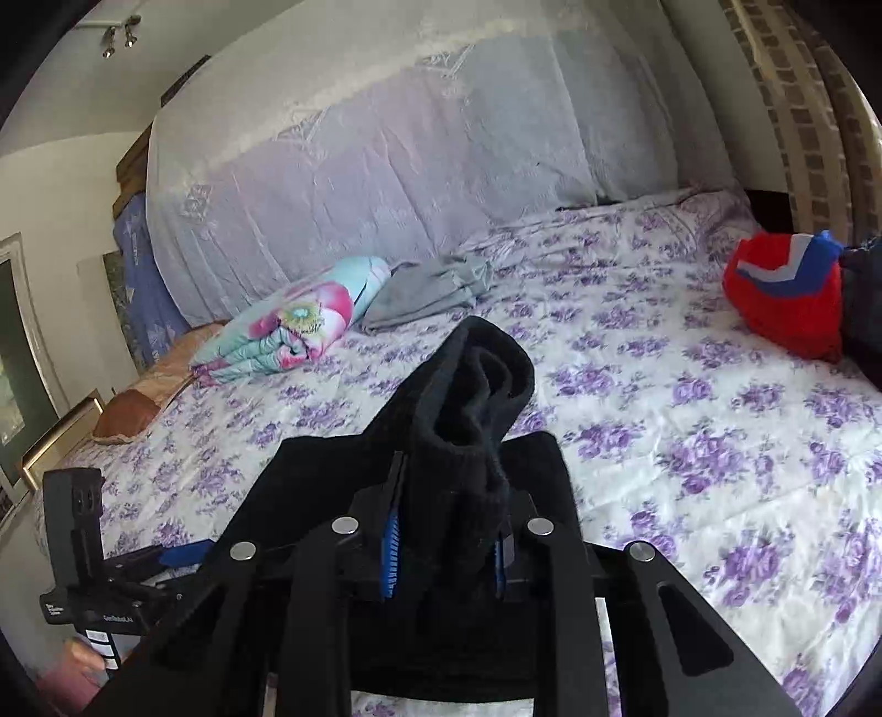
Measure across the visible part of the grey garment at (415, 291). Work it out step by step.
True size: about 27.3 cm
Edges: (371, 303), (492, 272)
Size in pixels = sqrt((492 - 371)^2 + (303 - 272)^2) = 125 px
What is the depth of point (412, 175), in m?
0.77
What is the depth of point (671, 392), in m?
0.26
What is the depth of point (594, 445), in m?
0.23
